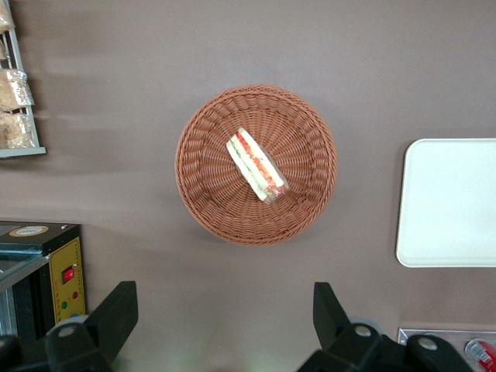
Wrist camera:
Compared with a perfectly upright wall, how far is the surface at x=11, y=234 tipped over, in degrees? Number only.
2
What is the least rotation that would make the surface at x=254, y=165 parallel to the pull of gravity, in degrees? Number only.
46
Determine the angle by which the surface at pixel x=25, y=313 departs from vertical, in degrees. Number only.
87
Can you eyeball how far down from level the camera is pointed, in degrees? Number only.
80
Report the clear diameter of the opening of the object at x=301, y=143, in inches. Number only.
11
